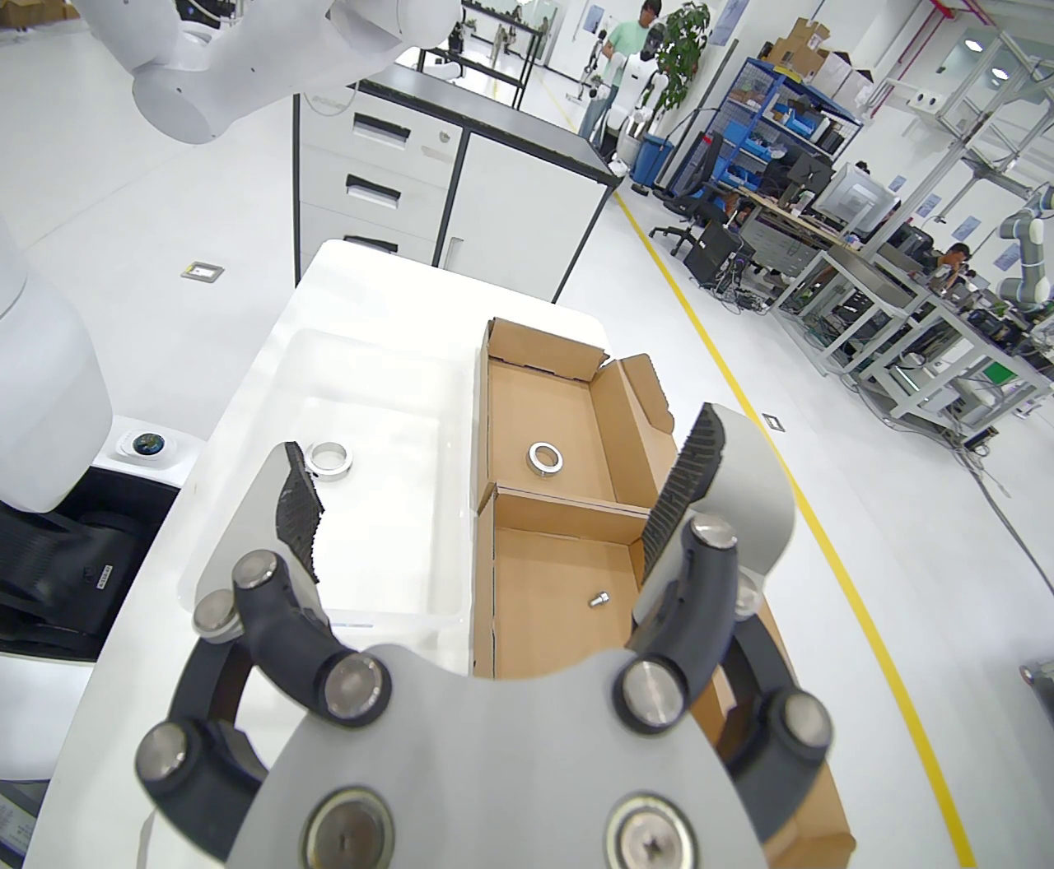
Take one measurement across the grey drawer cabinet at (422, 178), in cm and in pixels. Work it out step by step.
Actual span: about 76.1 cm
Endpoints: (293, 168), (609, 194)
Apparent span = sqrt((609 - 293)^2 + (194 - 168)^2) = 317 px
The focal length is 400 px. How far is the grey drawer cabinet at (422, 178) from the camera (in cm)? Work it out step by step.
Depth = focal length * actual span / apparent span = 400 * 76.1 / 317 = 96.0 cm
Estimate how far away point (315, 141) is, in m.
0.879
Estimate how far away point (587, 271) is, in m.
2.906
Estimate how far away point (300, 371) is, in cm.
48.9
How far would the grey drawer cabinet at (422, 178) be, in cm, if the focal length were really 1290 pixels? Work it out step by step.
Depth = focal length * actual span / apparent span = 1290 * 76.1 / 317 = 309.7 cm
